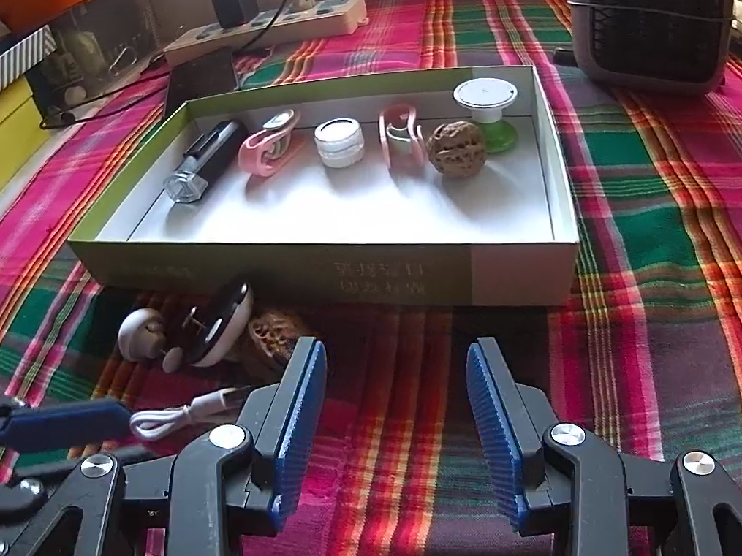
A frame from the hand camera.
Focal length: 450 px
What's the actual width across the walnut at pixel (x=458, y=153) in centimetres? Digits only.
Answer: 3.0
How far away from the viewer does the walnut at pixel (x=458, y=153) sit in centimetres? Digits only.
Answer: 21.3
